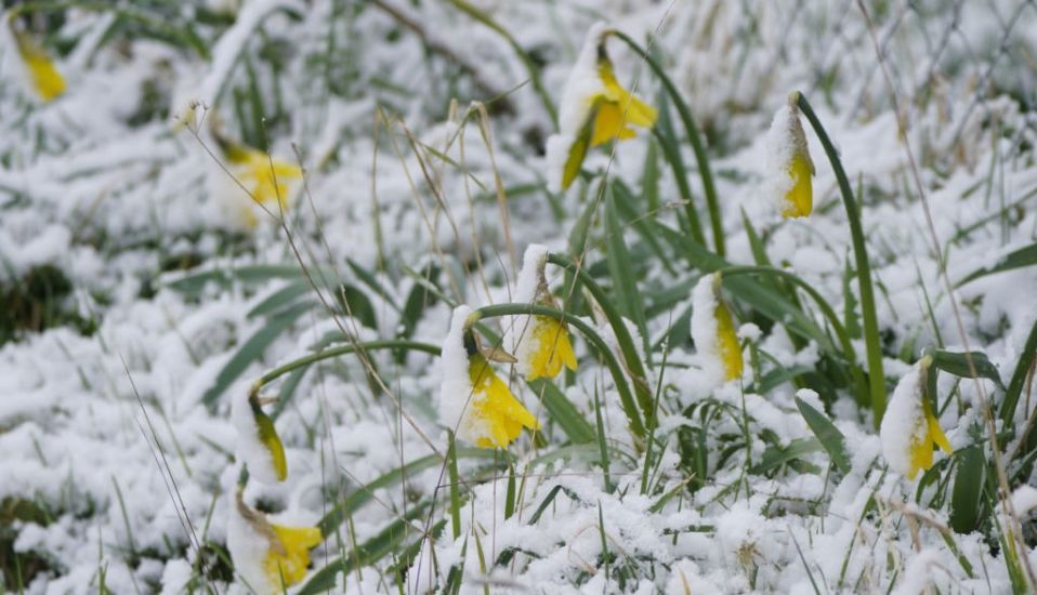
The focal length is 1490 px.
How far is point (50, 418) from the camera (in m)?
0.816
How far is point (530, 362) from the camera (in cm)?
58.0
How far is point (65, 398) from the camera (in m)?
0.831
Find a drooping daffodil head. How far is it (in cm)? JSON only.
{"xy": [592, 111], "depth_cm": 65.9}
